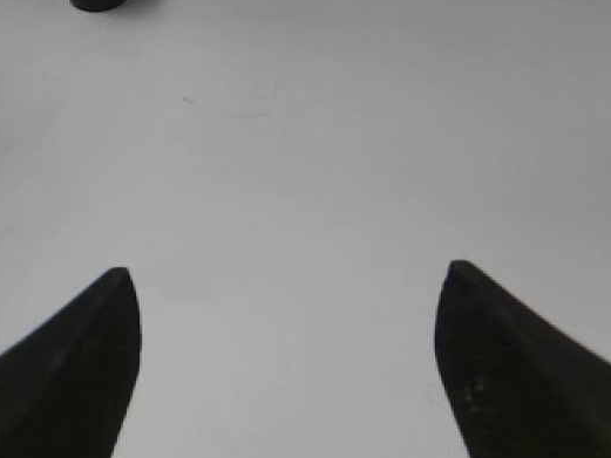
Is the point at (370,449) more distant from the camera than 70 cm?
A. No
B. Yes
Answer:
A.
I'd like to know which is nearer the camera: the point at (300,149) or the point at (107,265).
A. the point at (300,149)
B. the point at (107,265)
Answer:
B.
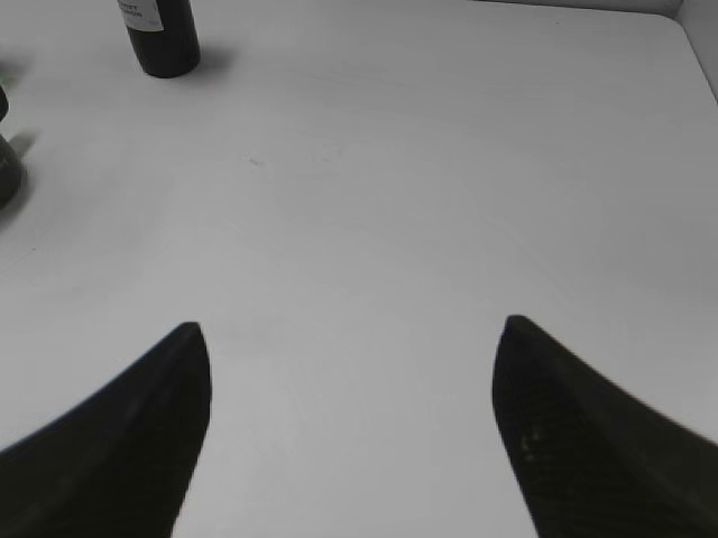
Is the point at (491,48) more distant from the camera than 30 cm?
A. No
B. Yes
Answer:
B.
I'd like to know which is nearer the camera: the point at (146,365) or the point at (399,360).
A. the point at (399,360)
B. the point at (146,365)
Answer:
B.
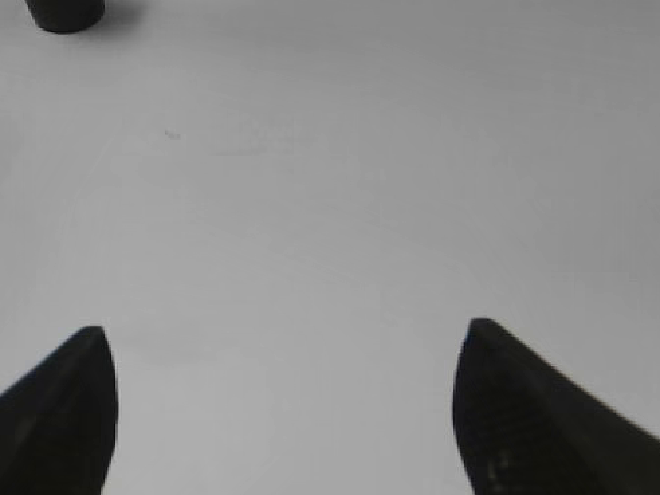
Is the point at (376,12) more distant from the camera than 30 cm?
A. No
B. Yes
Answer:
B.
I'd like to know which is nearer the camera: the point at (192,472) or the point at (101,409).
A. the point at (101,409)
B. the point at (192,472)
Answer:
A.
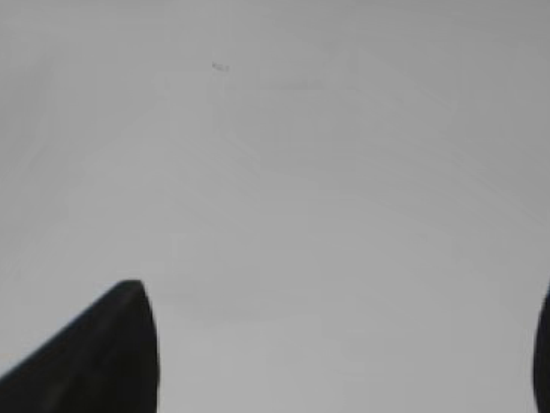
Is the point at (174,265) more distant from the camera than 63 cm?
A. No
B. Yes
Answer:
A.
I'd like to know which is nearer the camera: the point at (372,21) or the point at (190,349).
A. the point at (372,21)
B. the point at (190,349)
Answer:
B.
